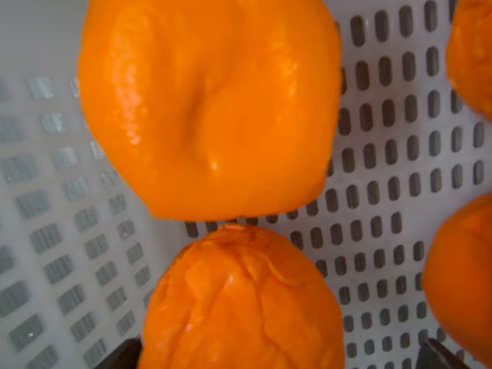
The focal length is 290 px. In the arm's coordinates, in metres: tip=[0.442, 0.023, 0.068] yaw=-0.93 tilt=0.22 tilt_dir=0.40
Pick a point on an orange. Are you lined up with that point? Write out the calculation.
Orange: at (210, 57)
Spot straight below the gripper: (286, 351)
Error right in the picture ~ -0.018 m
Error up in the picture ~ 0.083 m
Picture right, in the arm's axes = (cos(yaw), sin(yaw)) = (cos(-0.93), sin(-0.93)) = (0.598, -0.802)
Picture up, in the arm's axes = (-sin(yaw), cos(yaw)) = (0.802, 0.598)
Move = error right * picture right + error up * picture up = -0.018 * (0.598, -0.802) + 0.083 * (0.802, 0.598) = (0.056, 0.064) m
Target = tip + move = (0.442, 0.023) + (0.056, 0.064) = (0.498, 0.087) m
Length of the move = sqrt(0.056**2 + 0.064**2) = 0.085 m
Lined up (within 0.02 m)? 0.085 >= 0.02, so no
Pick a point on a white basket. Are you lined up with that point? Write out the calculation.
White basket: at (375, 217)
Spot straight below the gripper: (286, 351)
Error right in the picture ~ 0.046 m
Error up in the picture ~ 0.026 m
Picture right, in the arm's axes = (cos(yaw), sin(yaw)) = (cos(-0.93), sin(-0.93)) = (0.598, -0.802)
Picture up, in the arm's axes = (-sin(yaw), cos(yaw)) = (0.802, 0.598)
Move = error right * picture right + error up * picture up = 0.046 * (0.598, -0.802) + 0.026 * (0.802, 0.598) = (0.048, -0.021) m
Target = tip + move = (0.442, 0.023) + (0.048, -0.021) = (0.490, 0.002) m
Length of the move = sqrt(0.048**2 + (-0.021)**2) = 0.052 m
Lined up (within 0.02 m)? 0.052 >= 0.02, so no
